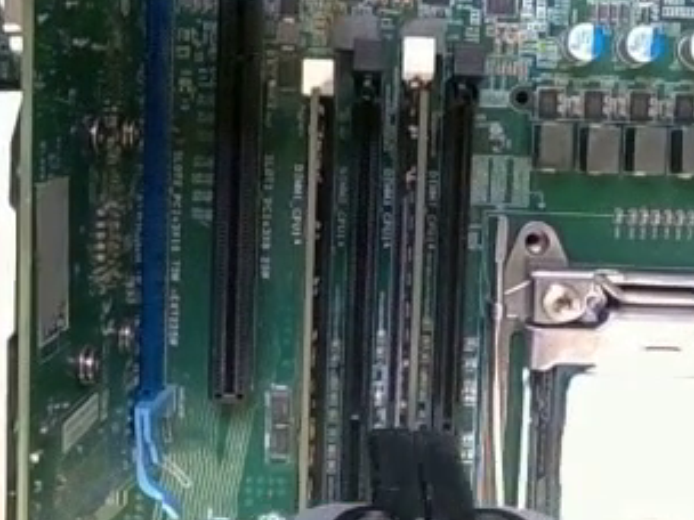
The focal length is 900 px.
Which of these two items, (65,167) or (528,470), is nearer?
(65,167)

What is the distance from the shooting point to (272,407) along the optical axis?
210mm

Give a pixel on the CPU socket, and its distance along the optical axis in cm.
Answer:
(656, 423), 20.3 cm

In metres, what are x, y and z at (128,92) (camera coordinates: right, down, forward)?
(-0.044, -0.034, 0.178)

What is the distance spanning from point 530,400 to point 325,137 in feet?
0.243

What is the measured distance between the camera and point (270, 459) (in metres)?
0.212

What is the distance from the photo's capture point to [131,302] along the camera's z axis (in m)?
0.188

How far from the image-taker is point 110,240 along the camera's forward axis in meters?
0.173

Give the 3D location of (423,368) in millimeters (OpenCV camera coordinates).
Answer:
(17, 24, 205)

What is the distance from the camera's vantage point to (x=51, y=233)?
0.466 feet

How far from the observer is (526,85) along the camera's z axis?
198 mm

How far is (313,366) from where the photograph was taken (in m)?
0.196

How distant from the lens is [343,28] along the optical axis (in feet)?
0.638

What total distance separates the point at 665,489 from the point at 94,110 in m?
0.147

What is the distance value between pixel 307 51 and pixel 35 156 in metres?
0.081

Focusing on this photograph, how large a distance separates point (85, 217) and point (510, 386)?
4.02 inches

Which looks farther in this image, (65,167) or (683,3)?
(683,3)
